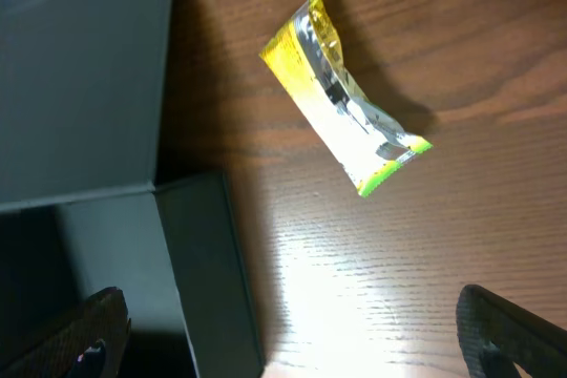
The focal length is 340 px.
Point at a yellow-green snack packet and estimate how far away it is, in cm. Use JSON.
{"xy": [368, 141], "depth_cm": 19.8}
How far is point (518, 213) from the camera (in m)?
0.210
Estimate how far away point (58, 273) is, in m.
0.333
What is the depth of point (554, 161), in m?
0.198
